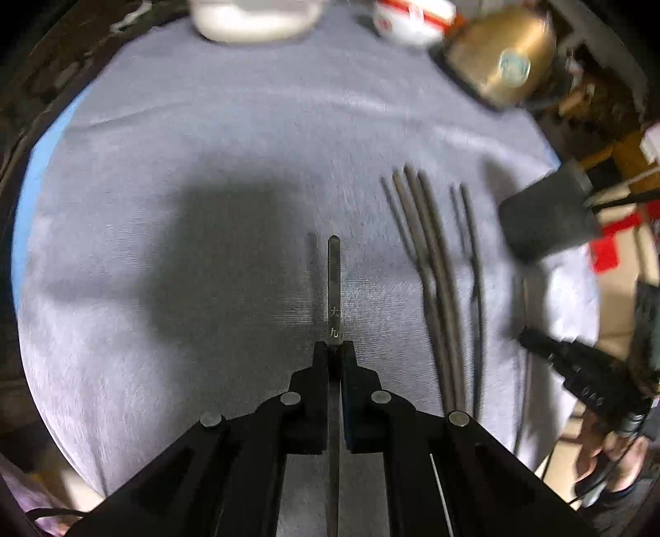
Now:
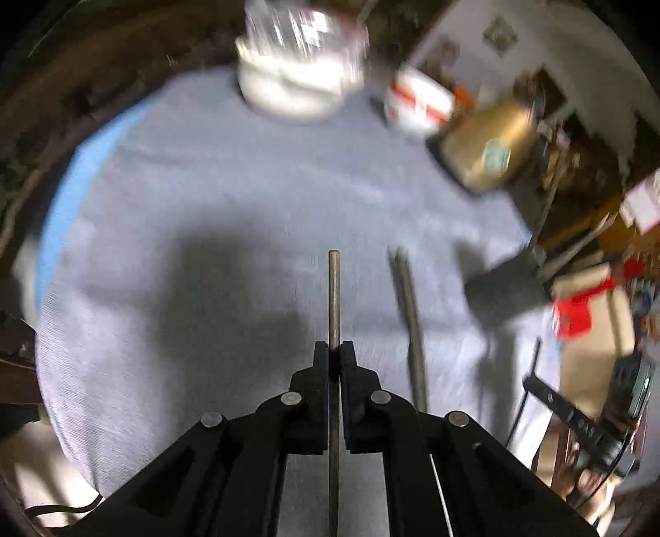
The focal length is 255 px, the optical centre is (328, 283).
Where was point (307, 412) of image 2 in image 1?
on the gripper
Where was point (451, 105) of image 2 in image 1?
[453, 10]
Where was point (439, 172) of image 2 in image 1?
[449, 84]
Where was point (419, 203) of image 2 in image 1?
[431, 115]
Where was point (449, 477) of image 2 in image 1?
on the gripper
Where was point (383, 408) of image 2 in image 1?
on the gripper
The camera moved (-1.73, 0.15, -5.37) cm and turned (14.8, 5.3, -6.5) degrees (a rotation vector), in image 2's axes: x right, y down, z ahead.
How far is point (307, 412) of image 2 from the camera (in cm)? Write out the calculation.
In image 1: it moves with the camera, so can't triangulate
Depth ≈ 7.5 cm
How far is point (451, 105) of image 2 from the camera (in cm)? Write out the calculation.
In image 1: (453, 10)
Lens distortion: too large to triangulate
Depth ≈ 30.6 cm
